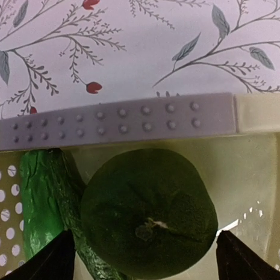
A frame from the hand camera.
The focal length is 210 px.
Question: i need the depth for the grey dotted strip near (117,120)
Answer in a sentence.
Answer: From the lens, the grey dotted strip near (117,120) is about 0.055 m away.

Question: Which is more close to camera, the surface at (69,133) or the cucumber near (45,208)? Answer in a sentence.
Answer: Of the surface at (69,133) and the cucumber near (45,208), nearest the camera position is the surface at (69,133).

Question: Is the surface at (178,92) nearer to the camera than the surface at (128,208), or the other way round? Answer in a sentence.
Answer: Out of the surface at (128,208) and the surface at (178,92), closest to the camera is the surface at (128,208).

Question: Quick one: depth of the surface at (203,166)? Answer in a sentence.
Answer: The camera sees the surface at (203,166) at a depth of 0.131 m.

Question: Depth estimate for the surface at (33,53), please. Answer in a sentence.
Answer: Along the camera's viewing axis, the surface at (33,53) is 0.149 m out.

